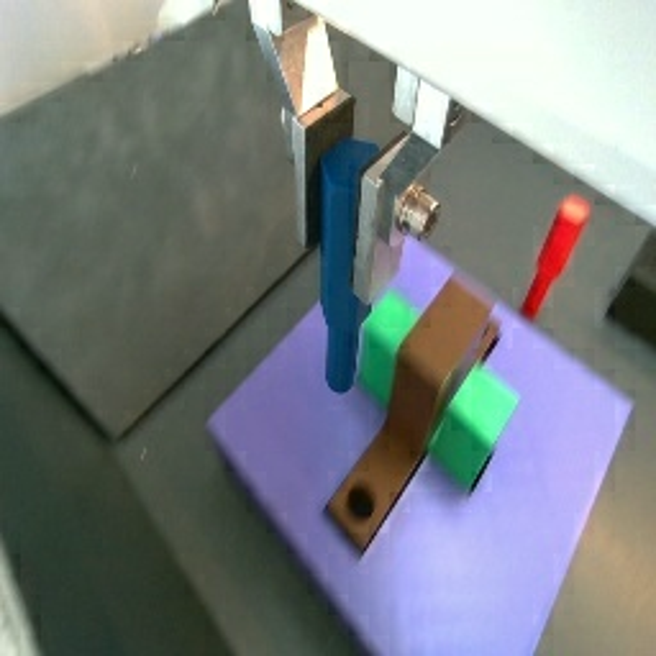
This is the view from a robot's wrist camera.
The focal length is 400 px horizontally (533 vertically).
### Determine whether the spot at pixel <565, 593> is positioned at a distance of less than 46 cm from the camera. Return a boolean.
true

### Camera-to-spot at pixel <224, 518> range (centimetres)? Roughly is fine.
32 cm

### Would the spot at pixel <536, 80> be more than 4 cm from the camera in this shot? Return a boolean.
true

### At what distance from the camera does the spot at pixel <265, 329> appear (centimetres)? Roughly is fine.
41 cm

